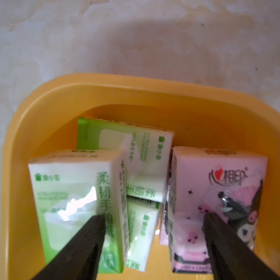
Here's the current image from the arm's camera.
The pink pack near (217,184): lateral and vertical shift needed to align the TCP?
0.035 meters right, 0.029 meters up.
